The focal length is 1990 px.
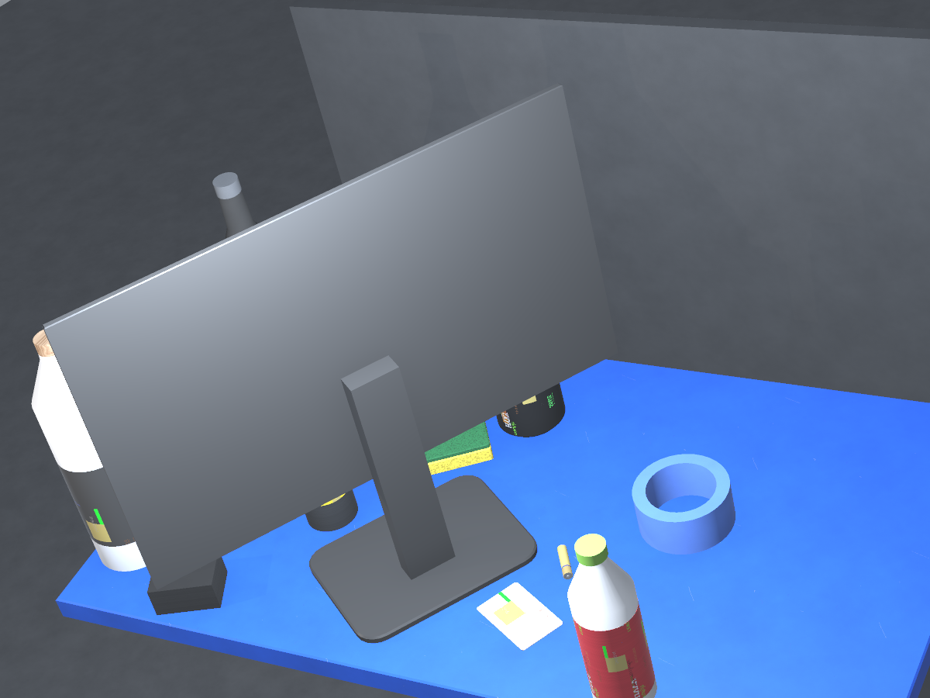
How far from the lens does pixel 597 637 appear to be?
1886mm

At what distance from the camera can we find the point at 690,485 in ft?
7.10

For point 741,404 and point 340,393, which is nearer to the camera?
point 340,393

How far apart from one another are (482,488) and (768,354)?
20.97 inches

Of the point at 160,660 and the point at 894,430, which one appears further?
the point at 160,660

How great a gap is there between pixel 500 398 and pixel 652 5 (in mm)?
2842

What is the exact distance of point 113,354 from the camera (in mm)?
1865

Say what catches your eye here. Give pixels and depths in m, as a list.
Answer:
- block (191, 590): 2.176 m
- battery (565, 561): 2.120 m

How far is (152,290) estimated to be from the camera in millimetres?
1851

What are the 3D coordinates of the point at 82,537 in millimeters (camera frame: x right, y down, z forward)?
(-711, 349, 3700)

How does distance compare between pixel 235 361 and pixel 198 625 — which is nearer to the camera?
pixel 235 361

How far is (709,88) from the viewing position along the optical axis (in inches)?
92.57

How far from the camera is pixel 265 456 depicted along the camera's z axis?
2008mm

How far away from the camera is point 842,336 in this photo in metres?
2.51

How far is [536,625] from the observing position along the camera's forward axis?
6.791 feet

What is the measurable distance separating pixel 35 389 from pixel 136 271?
88.07 inches

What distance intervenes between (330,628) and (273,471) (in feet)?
0.70

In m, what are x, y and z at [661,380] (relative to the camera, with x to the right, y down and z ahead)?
(0.230, 0.037, 2.335)
